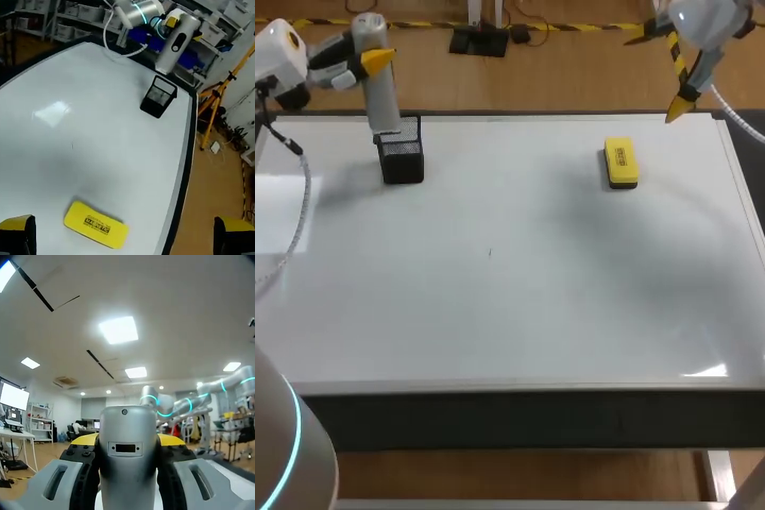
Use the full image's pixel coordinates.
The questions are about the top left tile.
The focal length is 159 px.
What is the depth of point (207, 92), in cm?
179.7
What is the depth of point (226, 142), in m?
2.099
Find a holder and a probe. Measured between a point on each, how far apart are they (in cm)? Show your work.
Holder: pixel (156, 98), depth ≈ 43.7 cm
Probe: pixel (173, 41), depth ≈ 30.7 cm
Gap across the image ≈ 11.6 cm
Depth gap = 43.7 − 30.7 = 13.0 cm
Total distance = √(gap across the image² + depth gap²) = √(11.6² + 13.0²) = 17.4 cm
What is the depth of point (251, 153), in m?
2.227
